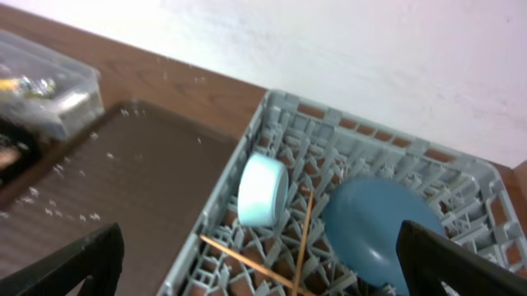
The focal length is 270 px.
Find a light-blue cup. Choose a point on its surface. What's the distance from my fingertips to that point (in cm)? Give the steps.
Where the fingertips would meet: pixel (260, 244), depth ≈ 9.5 cm
Light-blue cup: pixel (264, 183), depth ≈ 37.7 cm
Ahead = object depth − fingertip depth = 37.7 − 9.5 = 28.2 cm
Right of the fingertips ≈ 0.6 cm
Down from the fingertips ≈ 1.8 cm
Straight-line distance = √(ahead² + right² + down²) = √(28.2² + 0.6² + 1.8²) = 28.3 cm
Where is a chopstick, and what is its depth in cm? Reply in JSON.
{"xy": [266, 271], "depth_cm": 37.7}
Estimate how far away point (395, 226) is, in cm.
9.1
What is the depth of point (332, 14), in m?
0.563
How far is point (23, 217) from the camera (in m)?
0.411
